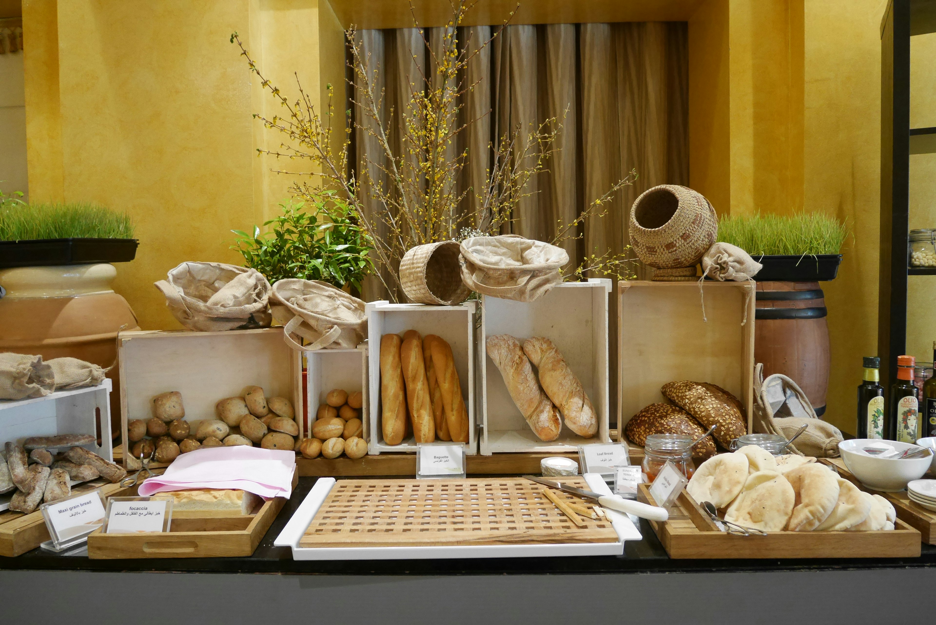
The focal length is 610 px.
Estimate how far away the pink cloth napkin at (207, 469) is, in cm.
145.0
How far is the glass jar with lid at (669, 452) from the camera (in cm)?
145.1
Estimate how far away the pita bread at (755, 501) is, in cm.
121.3
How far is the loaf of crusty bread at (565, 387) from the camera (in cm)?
173.0
